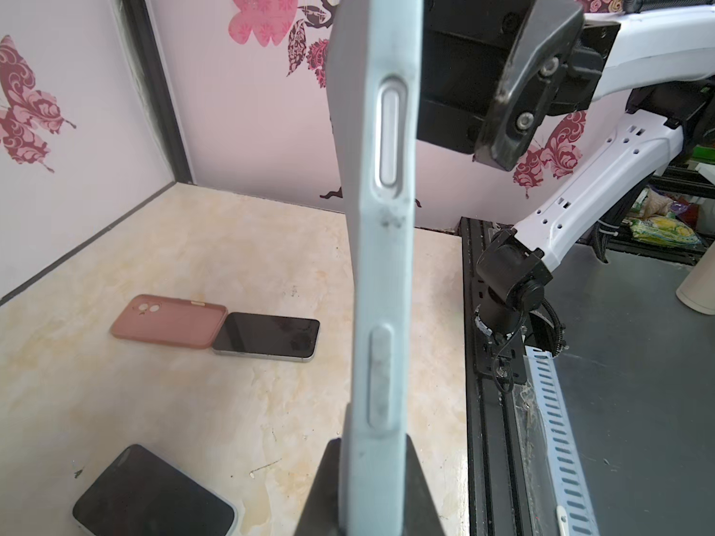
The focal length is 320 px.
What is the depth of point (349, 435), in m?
0.060
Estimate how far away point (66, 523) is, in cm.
31.1
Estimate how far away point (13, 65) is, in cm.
50.6
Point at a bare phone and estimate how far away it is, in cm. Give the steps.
Location: (266, 335)
Endpoints: (219, 331), (316, 341)
Size in the image = √((316 - 219)² + (341 - 331)²) = 98 px
Real size ≈ 14.6 cm
Depth = focal length × real size / size in the image = 320 × 14.6 / 98 = 47.7 cm
